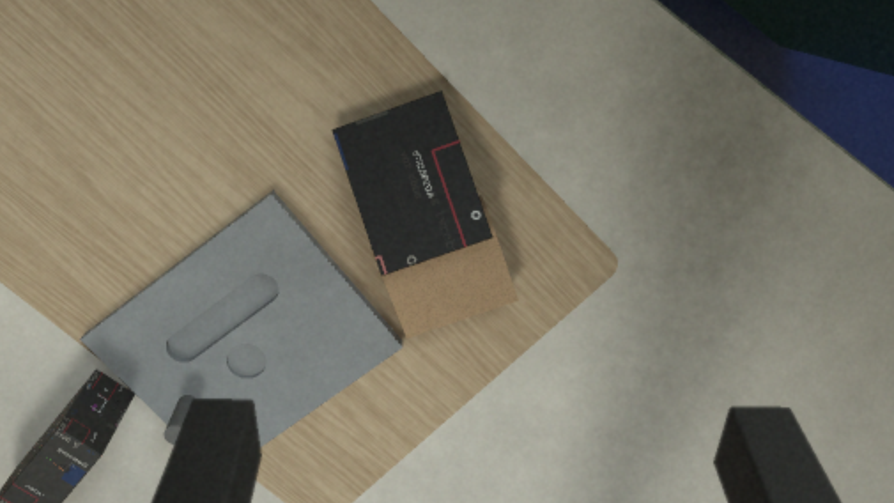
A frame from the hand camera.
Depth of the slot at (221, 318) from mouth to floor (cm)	0.6
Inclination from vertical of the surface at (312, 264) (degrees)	90
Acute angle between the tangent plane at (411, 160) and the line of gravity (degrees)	67
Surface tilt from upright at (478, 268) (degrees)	90
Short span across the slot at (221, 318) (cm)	2.2
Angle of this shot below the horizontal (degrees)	69
